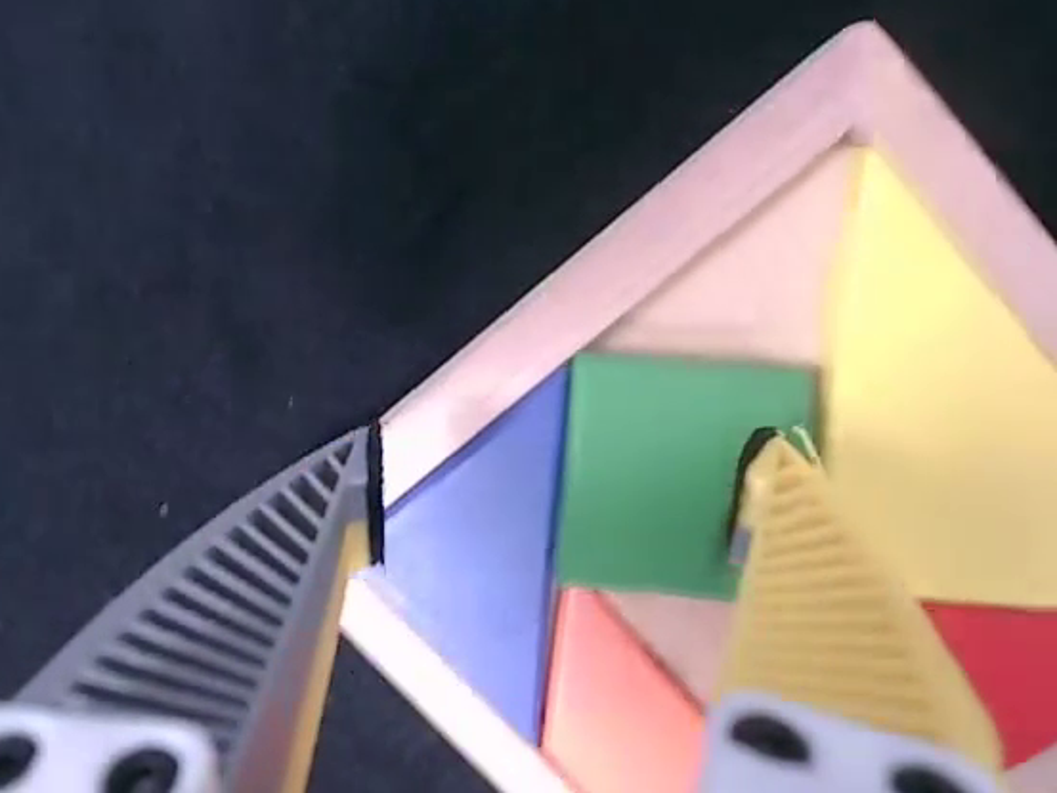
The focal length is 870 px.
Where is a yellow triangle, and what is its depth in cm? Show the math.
Location: (943, 373)
Edge pixels: (938, 226), (938, 600)
Size in the image = 600 − 226 = 374 px
Real size ≈ 5.8 cm
Depth = focal length × real size ÷ size in the image = 870 × 5.8 ÷ 374 = 13.5 cm
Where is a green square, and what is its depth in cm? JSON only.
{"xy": [656, 471], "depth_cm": 13.3}
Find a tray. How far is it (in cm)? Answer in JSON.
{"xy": [694, 184], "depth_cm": 12.3}
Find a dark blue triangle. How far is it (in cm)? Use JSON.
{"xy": [474, 535], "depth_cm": 13.9}
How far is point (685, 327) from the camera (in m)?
0.129
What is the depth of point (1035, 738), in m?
0.137
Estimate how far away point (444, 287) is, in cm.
13.5
